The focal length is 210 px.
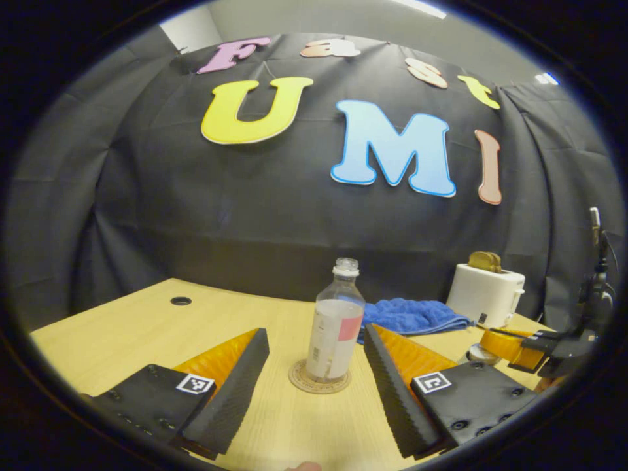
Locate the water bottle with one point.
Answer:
[336, 327]

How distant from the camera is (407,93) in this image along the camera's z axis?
1.621ft

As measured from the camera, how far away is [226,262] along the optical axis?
54.4 centimetres

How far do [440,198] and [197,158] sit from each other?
73.4 centimetres

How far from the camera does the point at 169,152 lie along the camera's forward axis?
522 mm

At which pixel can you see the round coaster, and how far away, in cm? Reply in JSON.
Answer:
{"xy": [318, 386], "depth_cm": 21.9}

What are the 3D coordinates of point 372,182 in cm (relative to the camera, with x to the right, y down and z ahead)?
(15.1, -15.7, 51.1)

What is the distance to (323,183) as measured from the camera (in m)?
0.514

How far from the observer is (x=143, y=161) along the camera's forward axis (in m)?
0.523

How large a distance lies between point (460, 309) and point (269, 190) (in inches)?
25.55

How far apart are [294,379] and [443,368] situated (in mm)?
244

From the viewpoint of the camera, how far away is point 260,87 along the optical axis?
50.6 centimetres

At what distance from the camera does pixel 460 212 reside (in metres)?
0.525

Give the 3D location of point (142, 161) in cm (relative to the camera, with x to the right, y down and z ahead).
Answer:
(-62.6, -31.1, 52.3)

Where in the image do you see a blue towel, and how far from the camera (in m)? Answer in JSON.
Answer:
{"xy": [416, 315], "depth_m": 0.411}

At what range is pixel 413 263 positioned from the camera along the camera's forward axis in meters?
0.528

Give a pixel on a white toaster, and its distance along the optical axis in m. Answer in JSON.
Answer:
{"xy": [487, 294], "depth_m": 0.370}

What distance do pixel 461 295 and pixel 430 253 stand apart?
17.4 cm
